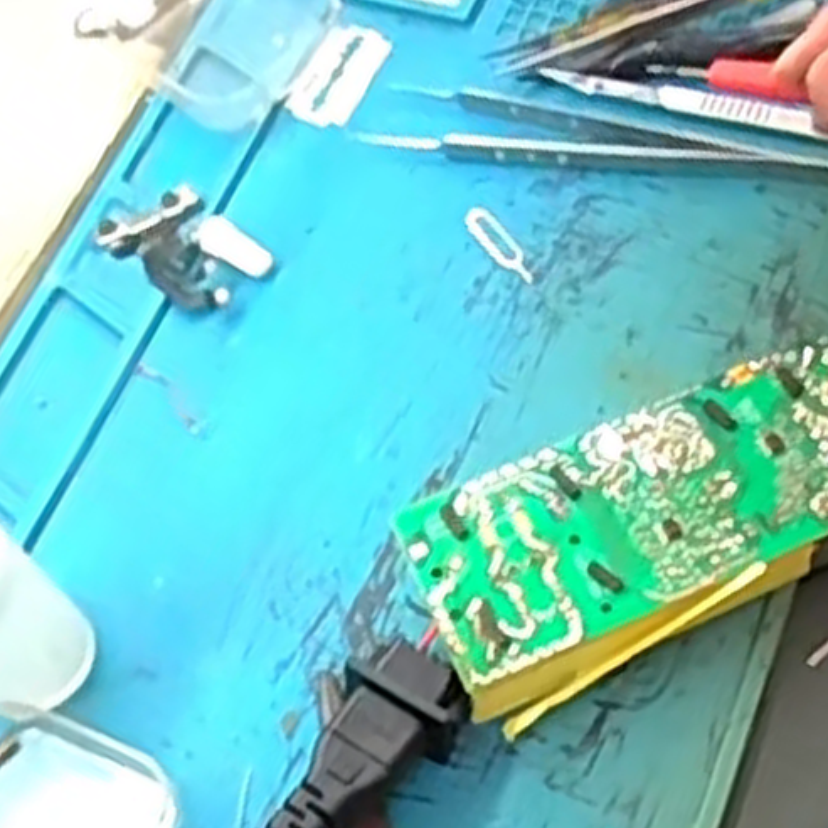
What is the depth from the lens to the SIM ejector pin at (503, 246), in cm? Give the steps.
Edges: (468, 210), (532, 284)
Physical size across the line of sight ≈ 3.1 cm
Size in the image = √((532 − 468)² + (284 − 210)²) = 98 px
Focal length ≈ 1340 px
Distance from the camera = focal length × physical size / size in the image = 1340 × 3.1 / 98 = 42.4 cm
